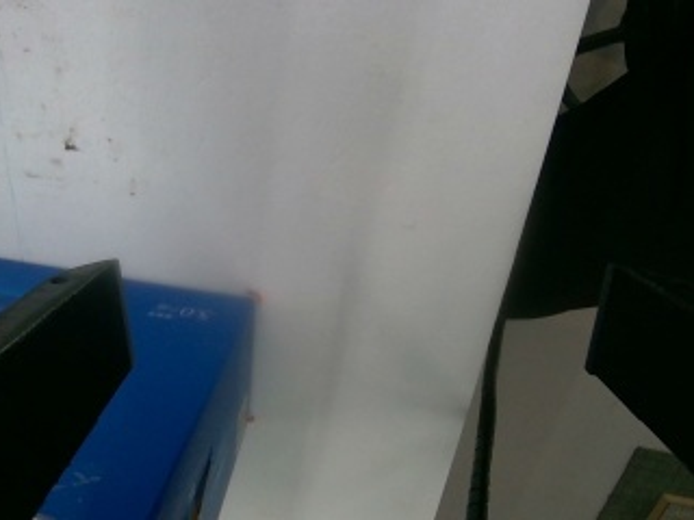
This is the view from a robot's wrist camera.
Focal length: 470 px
**Question:** Can you see a blue box? Return a boolean.
**Answer:** True

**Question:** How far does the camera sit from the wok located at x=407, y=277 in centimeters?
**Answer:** No wok in view

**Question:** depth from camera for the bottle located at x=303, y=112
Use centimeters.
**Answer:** Not visible

**Question:** What's the straight distance from the spot at x=296, y=430 over to the spot at x=274, y=85 in centimeters?
**Answer:** 22.5 cm

**Question:** Let me know the depth of the spot at x=473, y=339. Use centimeters.
**Answer:** 29.3 cm

